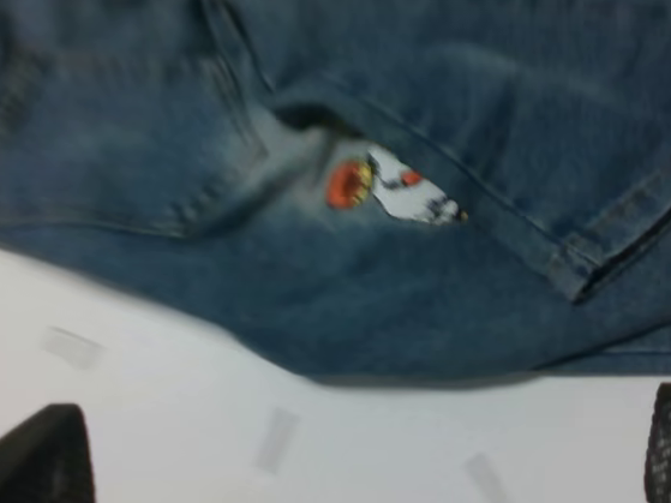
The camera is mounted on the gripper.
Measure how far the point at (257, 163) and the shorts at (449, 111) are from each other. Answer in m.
0.103
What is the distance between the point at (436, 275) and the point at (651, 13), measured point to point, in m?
0.172
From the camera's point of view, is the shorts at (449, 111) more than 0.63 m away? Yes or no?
no
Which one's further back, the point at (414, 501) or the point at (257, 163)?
point at (257, 163)
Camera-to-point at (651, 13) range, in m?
0.368
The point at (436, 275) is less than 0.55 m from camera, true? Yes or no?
yes
